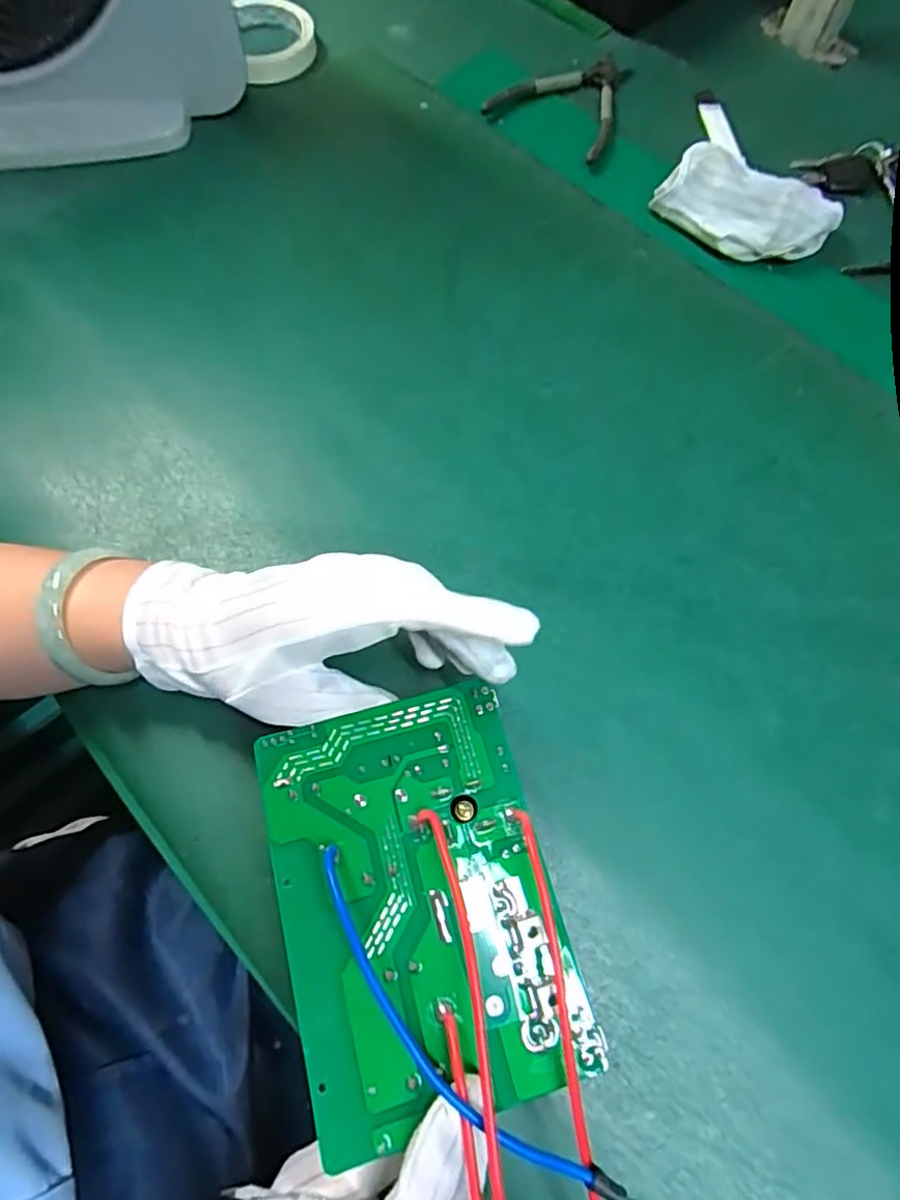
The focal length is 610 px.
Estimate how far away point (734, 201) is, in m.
0.445
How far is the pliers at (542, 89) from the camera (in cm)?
52.5
